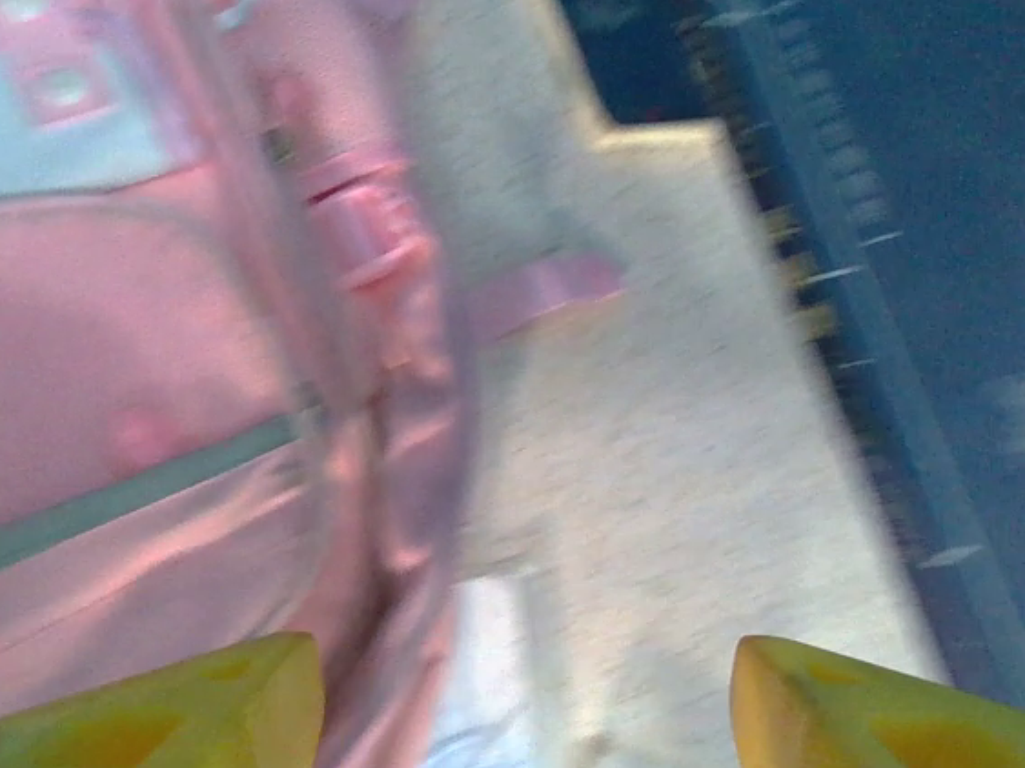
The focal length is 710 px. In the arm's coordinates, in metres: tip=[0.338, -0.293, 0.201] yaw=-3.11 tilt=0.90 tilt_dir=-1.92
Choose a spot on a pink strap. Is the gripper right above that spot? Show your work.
Pink strap: at (545, 286)
Going straight down, the gripper lands at: (352, 668)
Offset right in the picture ≈ 0.092 m
Offset up in the picture ≈ 0.173 m
Picture right, in the arm's axes = (cos(yaw), sin(yaw)) = (cos(-3.11), sin(-3.11)) = (-1.000, -0.032)
Picture up, in the arm's axes = (-sin(yaw), cos(yaw)) = (0.032, -1.000)
Move = offset right × picture right + offset up × picture up = 0.092 × (-1.000, -0.032) + 0.173 × (0.032, -1.000) = (-0.086, -0.176) m
Target = tip + move = (0.338, -0.293) + (-0.086, -0.176) = (0.252, -0.469) m
Length of the move = √((-0.086)² + (-0.176)²) = 0.196 m
Lined up (within 0.02 m)? 0.196 ≥ 0.02, so no
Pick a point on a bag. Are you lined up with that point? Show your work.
Bag: at (206, 395)
Going straight down, the gripper lands at: (352, 668)
Offset right in the picture ≈ -0.047 m
Offset up in the picture ≈ 0.072 m
Picture right, in the arm's axes = (cos(yaw), sin(yaw)) = (cos(-3.11), sin(-3.11)) = (-1.000, -0.032)
Picture up, in the arm's axes = (-sin(yaw), cos(yaw)) = (0.032, -1.000)
Move = offset right × picture right + offset up × picture up = -0.047 × (-1.000, -0.032) + 0.072 × (0.032, -1.000) = (0.049, -0.070) m
Target = tip + move = (0.338, -0.293) + (0.049, -0.070) = (0.387, -0.363) m
Length of the move = √(0.049² + (-0.070)²) = 0.085 m
Lined up (within 0.02 m)? 0.085 ≥ 0.02, so no
